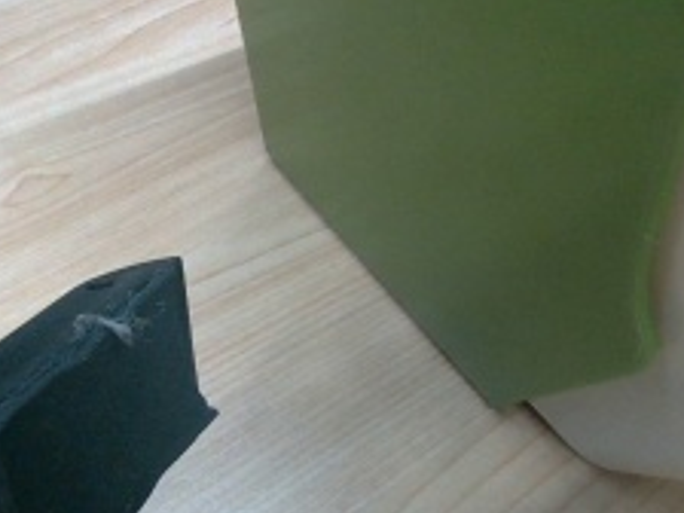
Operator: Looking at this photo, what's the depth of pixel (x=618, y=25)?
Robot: That's 79 mm.
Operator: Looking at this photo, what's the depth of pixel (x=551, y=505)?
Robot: That's 155 mm.
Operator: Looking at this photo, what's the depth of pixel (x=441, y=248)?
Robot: That's 151 mm.
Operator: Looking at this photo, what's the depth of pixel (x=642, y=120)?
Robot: That's 82 mm.
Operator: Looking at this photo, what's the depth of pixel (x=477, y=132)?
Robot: That's 117 mm.
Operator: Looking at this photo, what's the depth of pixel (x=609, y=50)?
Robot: That's 82 mm.
